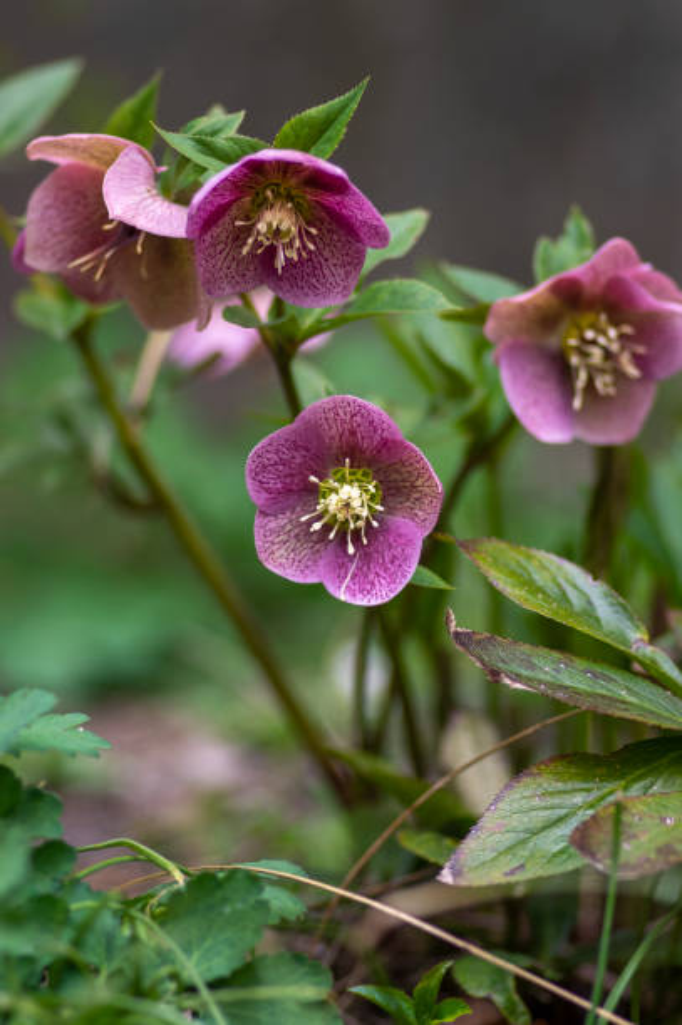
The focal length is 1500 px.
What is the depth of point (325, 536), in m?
0.438
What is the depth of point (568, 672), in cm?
40.8
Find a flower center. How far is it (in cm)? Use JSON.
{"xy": [599, 354], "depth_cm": 48.0}
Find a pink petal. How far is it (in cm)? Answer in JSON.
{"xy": [66, 218], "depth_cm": 45.0}
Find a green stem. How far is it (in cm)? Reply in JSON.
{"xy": [205, 558], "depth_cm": 55.3}
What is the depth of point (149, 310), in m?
0.458
